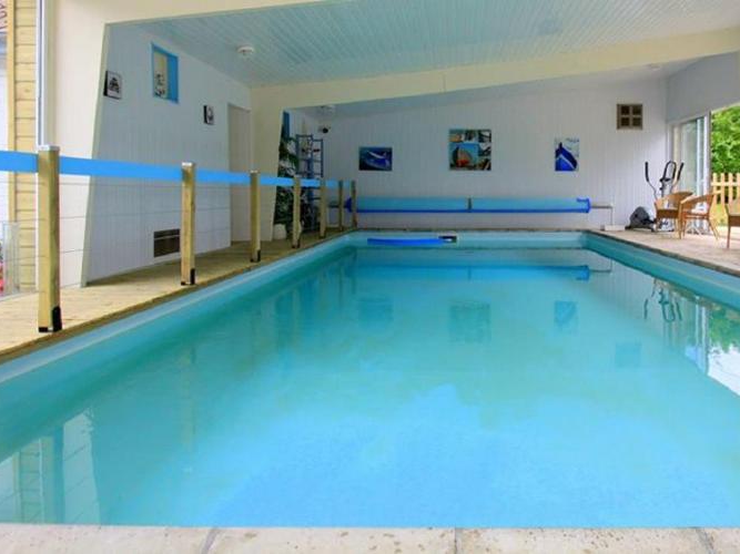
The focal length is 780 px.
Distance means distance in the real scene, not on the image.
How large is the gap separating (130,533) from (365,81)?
9864mm

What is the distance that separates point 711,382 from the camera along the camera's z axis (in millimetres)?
3590

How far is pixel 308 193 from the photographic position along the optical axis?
44.4 ft

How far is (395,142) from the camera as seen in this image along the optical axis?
1466 centimetres

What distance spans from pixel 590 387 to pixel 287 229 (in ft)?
29.5

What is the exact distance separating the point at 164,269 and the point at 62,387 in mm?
3371

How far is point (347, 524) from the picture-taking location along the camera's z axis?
2091mm

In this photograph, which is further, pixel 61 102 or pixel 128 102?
pixel 128 102

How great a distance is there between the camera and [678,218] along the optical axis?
34.8 feet

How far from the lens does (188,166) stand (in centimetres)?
583

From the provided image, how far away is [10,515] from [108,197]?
4729 mm

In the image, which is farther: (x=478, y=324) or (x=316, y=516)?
(x=478, y=324)

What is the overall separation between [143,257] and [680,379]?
520 cm

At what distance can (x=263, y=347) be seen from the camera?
15.3 ft

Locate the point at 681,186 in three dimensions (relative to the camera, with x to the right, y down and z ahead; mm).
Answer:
(5343, -1552, 12979)

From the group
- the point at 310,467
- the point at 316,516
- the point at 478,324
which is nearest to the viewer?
the point at 316,516

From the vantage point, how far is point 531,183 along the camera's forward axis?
1448 cm

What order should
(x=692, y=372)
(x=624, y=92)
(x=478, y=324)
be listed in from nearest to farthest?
(x=692, y=372), (x=478, y=324), (x=624, y=92)

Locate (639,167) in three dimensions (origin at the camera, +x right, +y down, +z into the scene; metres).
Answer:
(4.99, -2.03, 14.08)

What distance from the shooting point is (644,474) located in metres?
2.41

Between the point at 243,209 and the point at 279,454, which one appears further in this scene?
the point at 243,209

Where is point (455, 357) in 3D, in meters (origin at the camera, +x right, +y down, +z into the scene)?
(0.47, 0.44, 4.24)

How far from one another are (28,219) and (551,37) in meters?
6.34
